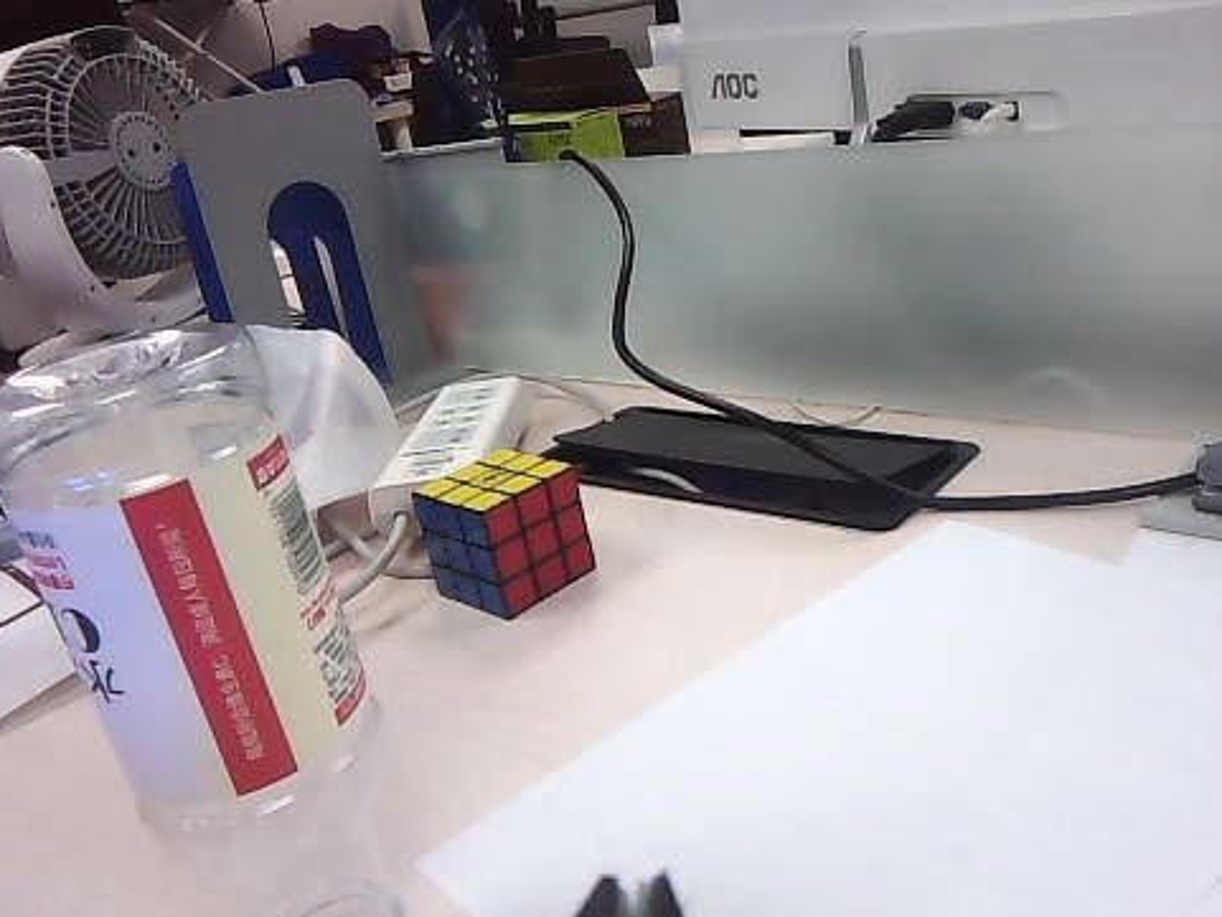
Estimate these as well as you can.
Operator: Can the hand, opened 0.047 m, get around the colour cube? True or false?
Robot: False.
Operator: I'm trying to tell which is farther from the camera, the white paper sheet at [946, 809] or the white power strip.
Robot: Seen from the camera, of the white paper sheet at [946, 809] and the white power strip the further one is the white power strip.
